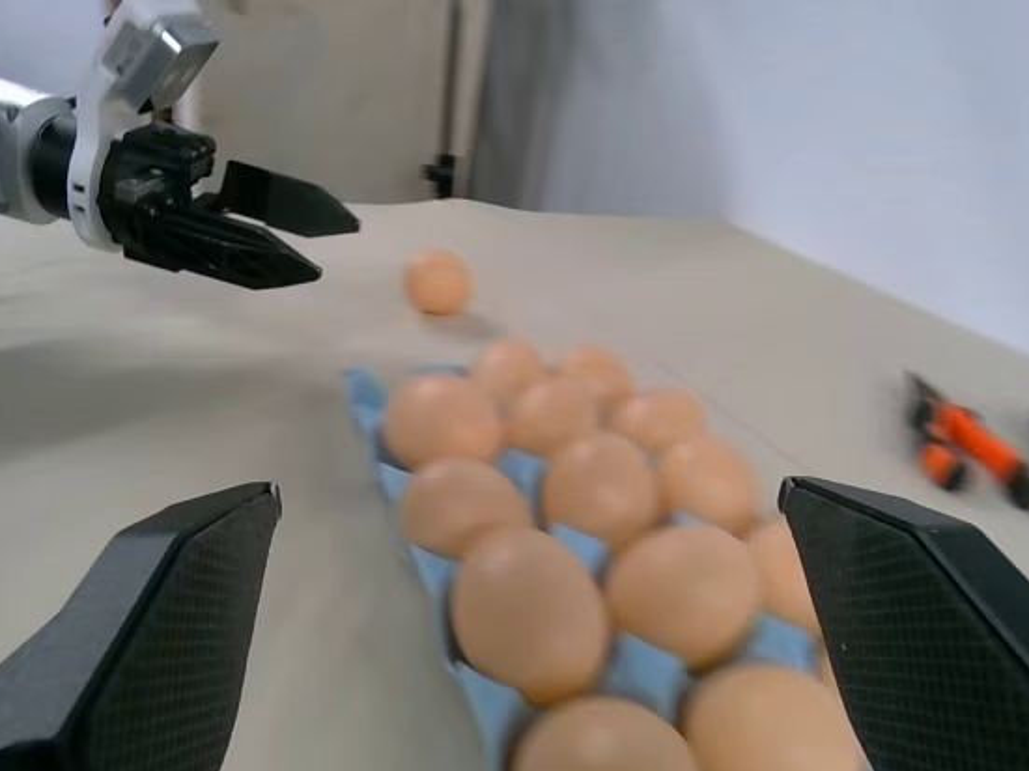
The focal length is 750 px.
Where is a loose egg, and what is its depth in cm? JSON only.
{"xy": [439, 284], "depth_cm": 47.3}
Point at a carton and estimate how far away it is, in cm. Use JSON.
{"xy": [368, 400], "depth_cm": 32.2}
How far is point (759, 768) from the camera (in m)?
0.18
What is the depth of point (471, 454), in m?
0.28
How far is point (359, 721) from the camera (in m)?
0.21
